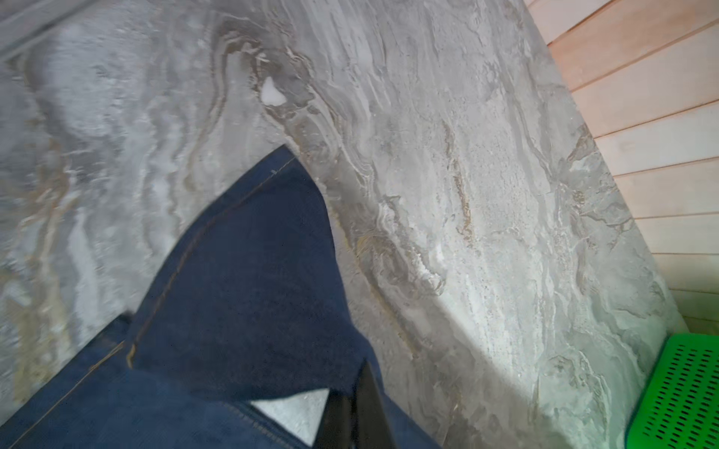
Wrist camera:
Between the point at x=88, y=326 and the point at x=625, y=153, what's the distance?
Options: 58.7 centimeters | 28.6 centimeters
58.7 centimeters
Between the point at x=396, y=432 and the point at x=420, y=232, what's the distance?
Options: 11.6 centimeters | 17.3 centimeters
17.3 centimeters
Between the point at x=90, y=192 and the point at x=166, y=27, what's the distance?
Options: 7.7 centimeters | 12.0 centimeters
12.0 centimeters
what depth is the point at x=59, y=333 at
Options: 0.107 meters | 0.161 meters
0.161 meters
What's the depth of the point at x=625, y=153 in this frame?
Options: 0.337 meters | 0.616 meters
0.337 meters
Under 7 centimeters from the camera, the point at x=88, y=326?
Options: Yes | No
No
